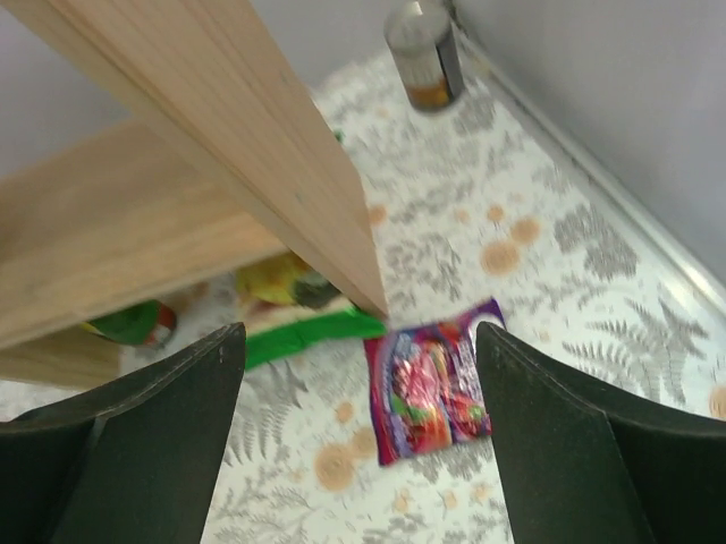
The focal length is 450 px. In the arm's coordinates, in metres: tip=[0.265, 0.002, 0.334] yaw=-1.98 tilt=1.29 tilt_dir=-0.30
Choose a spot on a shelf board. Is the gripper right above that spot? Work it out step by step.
Shelf board: at (115, 223)
Going straight down, the gripper lands at: (476, 416)
Gap right in the image ≈ -0.268 m
Gap up in the image ≈ 0.150 m
Image right, in the arm's axes = (cos(yaw), sin(yaw)) = (cos(-1.98), sin(-1.98)) = (-0.398, -0.917)
Image up, in the arm's axes = (-sin(yaw), cos(yaw)) = (0.917, -0.398)
Move = gap right * image right + gap up * image up = -0.268 * (-0.398, -0.917) + 0.150 * (0.917, -0.398) = (0.244, 0.186) m
New position = tip + move = (0.265, 0.002) + (0.244, 0.186) = (0.509, 0.188) m
Length of the move = sqrt(0.244^2 + 0.186^2) = 0.307 m
Lined up (within 0.02 m)? 0.307 >= 0.02, so no
